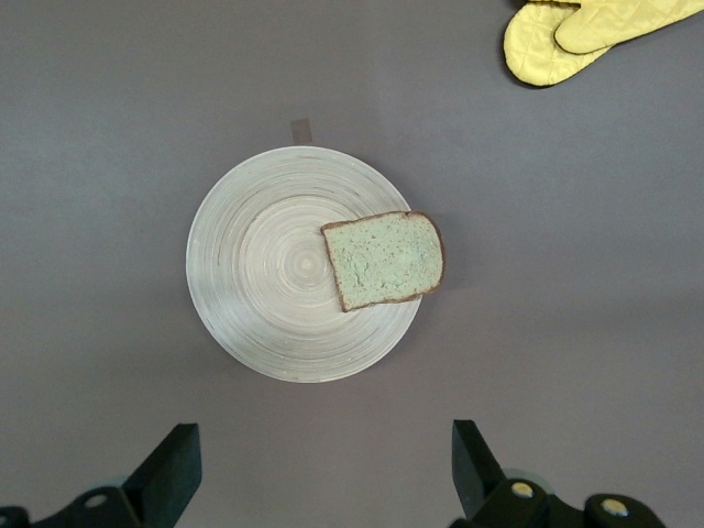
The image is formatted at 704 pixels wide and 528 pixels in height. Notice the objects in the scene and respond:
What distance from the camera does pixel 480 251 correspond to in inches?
22.28

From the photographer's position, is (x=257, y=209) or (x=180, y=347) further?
(x=180, y=347)

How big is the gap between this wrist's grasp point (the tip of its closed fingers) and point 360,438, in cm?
48.3

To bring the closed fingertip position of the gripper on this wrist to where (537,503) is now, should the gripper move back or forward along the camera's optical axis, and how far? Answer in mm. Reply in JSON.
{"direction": "back", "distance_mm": 66}

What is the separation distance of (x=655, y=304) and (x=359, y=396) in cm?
42.2

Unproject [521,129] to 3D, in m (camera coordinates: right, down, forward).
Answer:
(0.211, -0.177, 0.539)

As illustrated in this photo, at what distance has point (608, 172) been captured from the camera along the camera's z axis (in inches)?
21.45

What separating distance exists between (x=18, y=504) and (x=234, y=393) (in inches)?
14.82

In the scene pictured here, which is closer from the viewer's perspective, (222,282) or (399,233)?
(399,233)

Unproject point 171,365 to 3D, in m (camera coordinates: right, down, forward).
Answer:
(-0.261, 0.137, 0.600)

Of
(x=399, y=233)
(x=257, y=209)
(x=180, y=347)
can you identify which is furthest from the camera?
(x=180, y=347)

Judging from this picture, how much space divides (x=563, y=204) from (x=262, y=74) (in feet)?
1.383

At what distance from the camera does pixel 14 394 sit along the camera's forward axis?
23.95 inches

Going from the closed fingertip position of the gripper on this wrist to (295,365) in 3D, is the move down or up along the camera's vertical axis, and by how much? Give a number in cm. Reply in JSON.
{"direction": "down", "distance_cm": 6.5}

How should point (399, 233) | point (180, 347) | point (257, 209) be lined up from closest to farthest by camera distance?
1. point (399, 233)
2. point (257, 209)
3. point (180, 347)

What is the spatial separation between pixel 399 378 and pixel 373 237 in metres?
0.211

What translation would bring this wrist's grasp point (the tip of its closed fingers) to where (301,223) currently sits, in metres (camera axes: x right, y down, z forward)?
(-0.059, -0.121, 0.390)

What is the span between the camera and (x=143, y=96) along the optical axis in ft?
1.775

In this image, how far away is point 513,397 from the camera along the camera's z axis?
0.596 metres

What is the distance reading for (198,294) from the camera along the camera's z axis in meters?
0.545

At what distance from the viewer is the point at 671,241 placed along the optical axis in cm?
55.7

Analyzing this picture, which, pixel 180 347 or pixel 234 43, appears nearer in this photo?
pixel 234 43

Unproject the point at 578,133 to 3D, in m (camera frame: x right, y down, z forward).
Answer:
(0.283, -0.172, 0.538)

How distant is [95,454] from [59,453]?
0.171 feet

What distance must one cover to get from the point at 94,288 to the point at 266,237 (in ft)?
0.838

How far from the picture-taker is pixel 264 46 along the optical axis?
0.530 meters

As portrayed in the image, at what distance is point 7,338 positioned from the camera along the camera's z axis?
59.5cm
